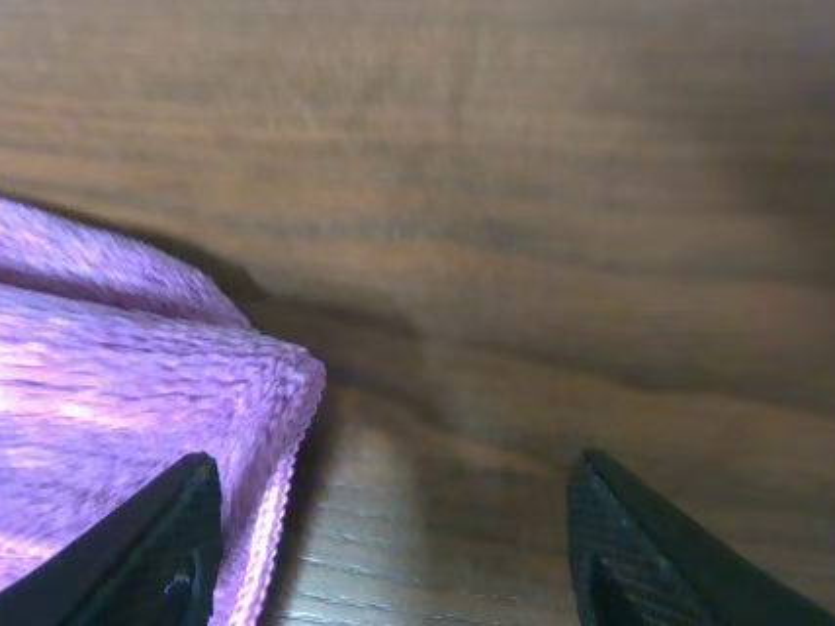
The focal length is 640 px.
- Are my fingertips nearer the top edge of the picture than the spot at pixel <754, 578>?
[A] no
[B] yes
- B
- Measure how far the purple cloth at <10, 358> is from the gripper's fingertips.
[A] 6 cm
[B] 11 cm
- B
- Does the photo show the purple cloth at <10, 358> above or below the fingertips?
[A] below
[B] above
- B
